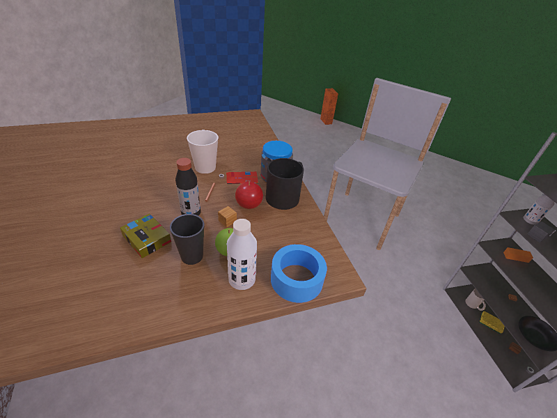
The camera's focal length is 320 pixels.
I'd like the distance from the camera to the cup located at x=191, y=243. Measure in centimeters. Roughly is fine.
62cm.
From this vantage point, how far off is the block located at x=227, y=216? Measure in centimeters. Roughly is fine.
75cm.
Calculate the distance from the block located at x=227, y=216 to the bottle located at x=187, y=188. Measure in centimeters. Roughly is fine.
11cm.
